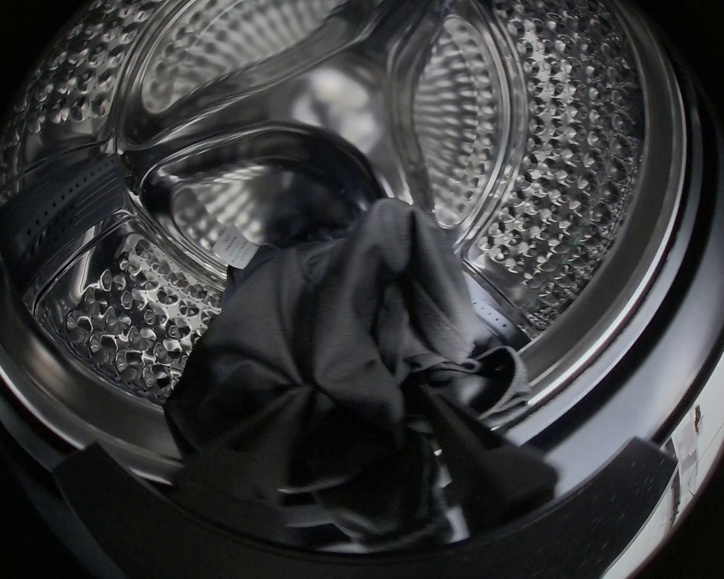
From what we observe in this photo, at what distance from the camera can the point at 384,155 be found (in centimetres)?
16.6

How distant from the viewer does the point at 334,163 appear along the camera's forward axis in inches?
6.57

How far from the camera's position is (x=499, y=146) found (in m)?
0.210

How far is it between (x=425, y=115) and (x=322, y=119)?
104 mm

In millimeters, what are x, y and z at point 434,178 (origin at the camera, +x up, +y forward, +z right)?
(133, 208, 87)

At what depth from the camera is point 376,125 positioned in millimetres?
145

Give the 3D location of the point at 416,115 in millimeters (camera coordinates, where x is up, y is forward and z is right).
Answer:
(166, 145, 52)

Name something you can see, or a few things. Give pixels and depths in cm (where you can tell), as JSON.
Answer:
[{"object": "drum", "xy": [572, 151]}, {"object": "white label", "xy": [235, 245]}, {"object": "crumpled dark garment", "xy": [339, 339], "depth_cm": 8.1}]

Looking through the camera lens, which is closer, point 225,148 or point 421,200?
point 225,148

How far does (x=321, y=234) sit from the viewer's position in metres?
0.255

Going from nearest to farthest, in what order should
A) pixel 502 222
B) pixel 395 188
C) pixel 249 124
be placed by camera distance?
pixel 249 124, pixel 395 188, pixel 502 222

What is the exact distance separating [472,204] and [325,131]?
23.6 centimetres

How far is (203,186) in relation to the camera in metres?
0.157

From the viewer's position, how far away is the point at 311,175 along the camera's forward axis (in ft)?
0.591

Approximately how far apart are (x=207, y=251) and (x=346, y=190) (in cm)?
18.6

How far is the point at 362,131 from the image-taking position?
0.147 m

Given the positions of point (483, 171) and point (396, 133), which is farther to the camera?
point (483, 171)

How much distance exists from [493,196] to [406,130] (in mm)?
181
